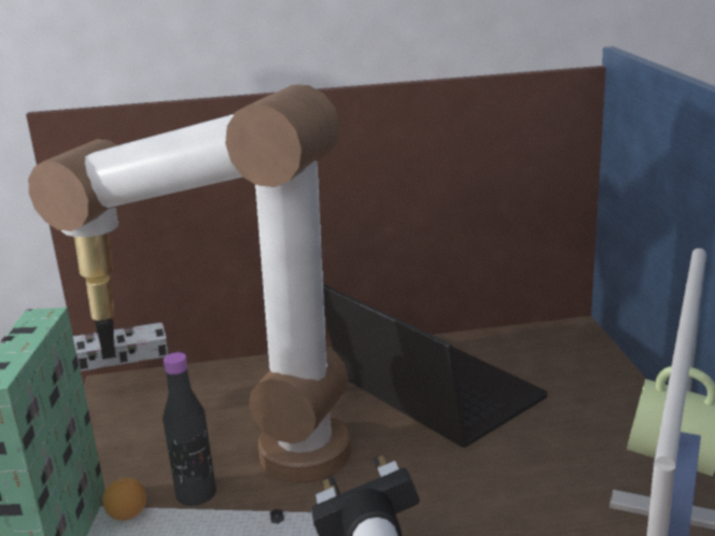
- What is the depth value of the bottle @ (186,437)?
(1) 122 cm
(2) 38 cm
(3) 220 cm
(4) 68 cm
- (1) 122 cm
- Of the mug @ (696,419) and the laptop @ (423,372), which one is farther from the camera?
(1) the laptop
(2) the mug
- (1) the laptop
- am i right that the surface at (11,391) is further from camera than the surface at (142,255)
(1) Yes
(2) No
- (2) No
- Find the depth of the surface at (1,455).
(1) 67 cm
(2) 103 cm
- (2) 103 cm
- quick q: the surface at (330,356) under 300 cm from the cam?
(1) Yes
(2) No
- (1) Yes
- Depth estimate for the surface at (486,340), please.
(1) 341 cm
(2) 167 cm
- (2) 167 cm
